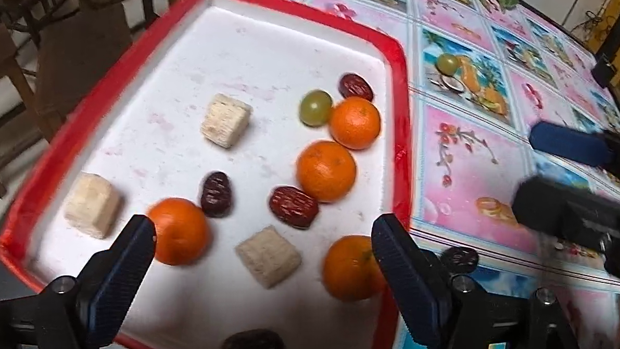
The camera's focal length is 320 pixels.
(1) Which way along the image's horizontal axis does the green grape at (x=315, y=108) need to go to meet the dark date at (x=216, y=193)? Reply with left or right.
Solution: Left.
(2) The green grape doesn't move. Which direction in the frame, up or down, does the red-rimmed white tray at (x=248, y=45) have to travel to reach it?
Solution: Down.
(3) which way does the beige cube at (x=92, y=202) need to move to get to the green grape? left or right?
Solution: Right.
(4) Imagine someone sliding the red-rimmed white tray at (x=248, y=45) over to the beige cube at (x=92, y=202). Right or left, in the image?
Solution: Left.
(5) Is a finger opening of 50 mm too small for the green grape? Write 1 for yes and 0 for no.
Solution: 0
